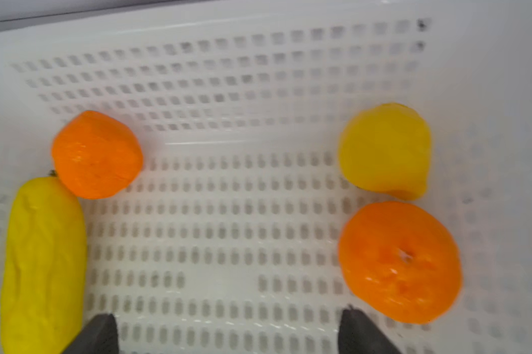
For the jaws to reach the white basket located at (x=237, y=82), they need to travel 1.2 centimetres right, 1.6 centimetres up and 15.2 centimetres forward.
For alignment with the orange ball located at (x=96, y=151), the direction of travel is left.
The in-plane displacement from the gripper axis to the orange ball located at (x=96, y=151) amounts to 8.3 centimetres left and 2.5 centimetres down.
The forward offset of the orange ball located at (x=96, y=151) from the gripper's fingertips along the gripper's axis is 13.9 centimetres.
